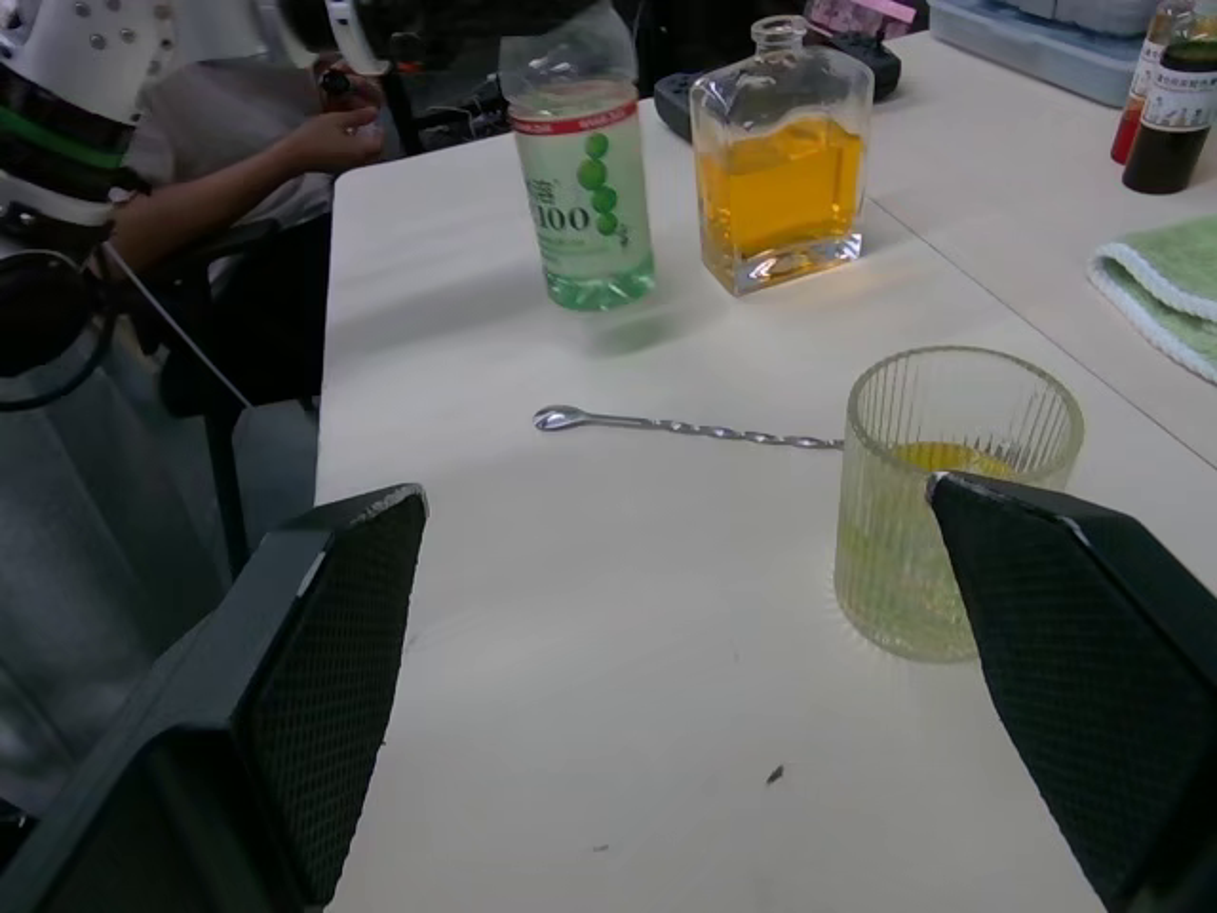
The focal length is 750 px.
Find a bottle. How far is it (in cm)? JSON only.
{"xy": [567, 77], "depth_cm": 36.3}
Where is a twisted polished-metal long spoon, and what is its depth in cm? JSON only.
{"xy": [556, 417], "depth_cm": 40.3}
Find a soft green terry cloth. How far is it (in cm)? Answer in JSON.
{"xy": [1155, 274], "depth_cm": 39.2}
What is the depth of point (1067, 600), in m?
0.074
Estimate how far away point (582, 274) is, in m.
0.430
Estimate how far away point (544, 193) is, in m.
0.402
